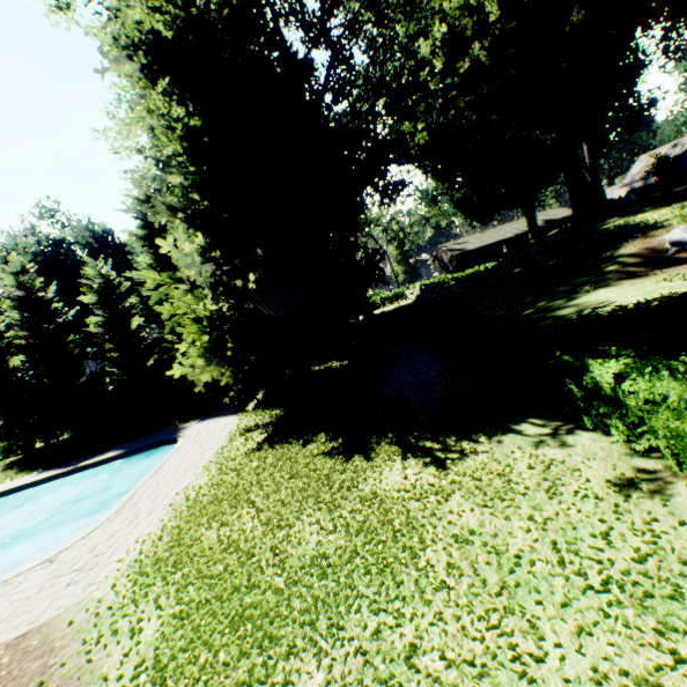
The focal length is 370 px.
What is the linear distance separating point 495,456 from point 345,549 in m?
3.97

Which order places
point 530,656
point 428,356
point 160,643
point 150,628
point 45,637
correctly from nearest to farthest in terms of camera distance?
point 530,656 → point 160,643 → point 150,628 → point 45,637 → point 428,356

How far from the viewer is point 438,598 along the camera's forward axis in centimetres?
548

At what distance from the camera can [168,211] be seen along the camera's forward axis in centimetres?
1573

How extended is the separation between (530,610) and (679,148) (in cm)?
8601

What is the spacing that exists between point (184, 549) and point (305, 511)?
2.94m

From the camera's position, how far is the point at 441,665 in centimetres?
459

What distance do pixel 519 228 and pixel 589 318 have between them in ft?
166

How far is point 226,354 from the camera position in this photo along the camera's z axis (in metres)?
16.1

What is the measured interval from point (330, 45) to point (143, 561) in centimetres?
1684

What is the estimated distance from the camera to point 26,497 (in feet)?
65.3

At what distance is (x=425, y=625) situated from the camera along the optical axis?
5.15m

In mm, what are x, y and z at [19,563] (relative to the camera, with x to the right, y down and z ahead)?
(-14081, 9544, 16139)

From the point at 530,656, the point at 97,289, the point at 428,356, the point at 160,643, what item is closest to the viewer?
the point at 530,656

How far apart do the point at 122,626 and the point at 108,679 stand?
1106mm

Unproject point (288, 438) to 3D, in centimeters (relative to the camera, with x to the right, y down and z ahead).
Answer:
(-201, 346, 1352)

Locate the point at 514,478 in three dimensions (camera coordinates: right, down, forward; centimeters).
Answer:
(343, 271, 758)

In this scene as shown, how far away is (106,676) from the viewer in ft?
19.3

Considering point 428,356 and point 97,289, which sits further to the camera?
point 97,289

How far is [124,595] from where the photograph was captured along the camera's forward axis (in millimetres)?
7724

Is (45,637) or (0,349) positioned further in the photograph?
(0,349)

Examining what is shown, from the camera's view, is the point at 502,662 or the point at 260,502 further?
the point at 260,502

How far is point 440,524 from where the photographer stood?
22.8ft
